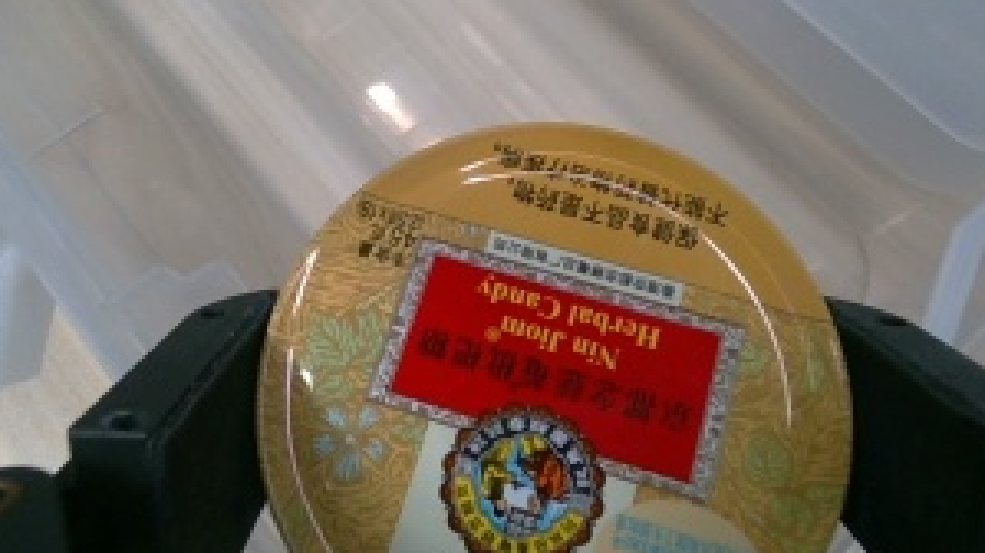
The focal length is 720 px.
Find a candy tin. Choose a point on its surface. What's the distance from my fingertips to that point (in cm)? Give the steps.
Where the fingertips would meet: pixel (523, 321), depth ≈ 11.2 cm
Candy tin: pixel (558, 403), depth ≈ 7.8 cm
Ahead = object depth − fingertip depth = 7.8 − 11.2 = -3.4 cm
Right of the fingertips ≈ 0.1 cm
Down from the fingertips ≈ 0.7 cm
Straight-line distance = √(ahead² + right² + down²) = √((-3.4)² + 0.1² + 0.7²) = 3.5 cm
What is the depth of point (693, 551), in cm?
7.5
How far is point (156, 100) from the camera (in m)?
0.244
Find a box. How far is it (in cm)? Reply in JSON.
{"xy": [140, 60], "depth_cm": 25.0}
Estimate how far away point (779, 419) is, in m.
0.077
